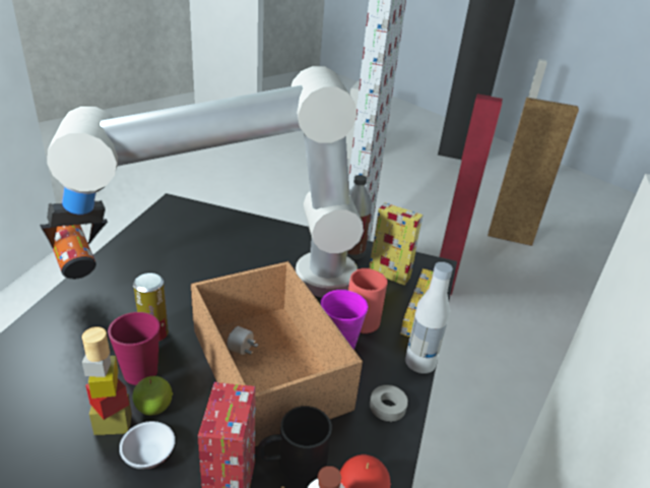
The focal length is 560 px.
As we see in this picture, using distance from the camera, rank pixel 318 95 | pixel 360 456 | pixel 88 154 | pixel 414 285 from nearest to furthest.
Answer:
pixel 360 456 < pixel 88 154 < pixel 318 95 < pixel 414 285

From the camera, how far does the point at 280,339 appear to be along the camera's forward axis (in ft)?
3.705

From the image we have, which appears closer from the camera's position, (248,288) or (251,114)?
(251,114)

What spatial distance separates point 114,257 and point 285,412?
63.3cm

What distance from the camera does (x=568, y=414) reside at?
132.4cm

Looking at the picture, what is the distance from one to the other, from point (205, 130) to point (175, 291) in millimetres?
405

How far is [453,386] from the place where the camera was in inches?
84.87

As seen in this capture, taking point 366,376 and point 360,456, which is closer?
point 360,456

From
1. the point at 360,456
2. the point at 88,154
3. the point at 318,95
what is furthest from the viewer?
the point at 318,95

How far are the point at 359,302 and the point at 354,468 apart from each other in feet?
1.152

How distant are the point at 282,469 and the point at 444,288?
0.404 meters

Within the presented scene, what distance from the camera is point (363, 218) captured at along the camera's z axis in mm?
1319

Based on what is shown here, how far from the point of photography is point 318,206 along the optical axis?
3.808 ft

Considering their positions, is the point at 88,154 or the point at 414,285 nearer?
the point at 88,154

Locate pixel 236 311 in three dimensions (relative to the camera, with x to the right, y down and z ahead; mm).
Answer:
(-181, 137, 1148)

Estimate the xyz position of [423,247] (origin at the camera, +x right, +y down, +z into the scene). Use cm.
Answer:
(51.1, 1.9, 294.1)

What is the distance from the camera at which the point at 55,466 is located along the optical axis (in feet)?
2.840

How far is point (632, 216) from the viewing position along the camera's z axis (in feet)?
3.942

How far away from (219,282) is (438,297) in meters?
0.413

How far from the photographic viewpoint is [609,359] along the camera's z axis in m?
1.127

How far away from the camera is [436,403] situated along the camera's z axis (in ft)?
6.833

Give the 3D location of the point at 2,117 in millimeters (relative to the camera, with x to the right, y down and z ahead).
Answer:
(-1254, -492, 2195)

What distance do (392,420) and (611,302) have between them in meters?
0.567
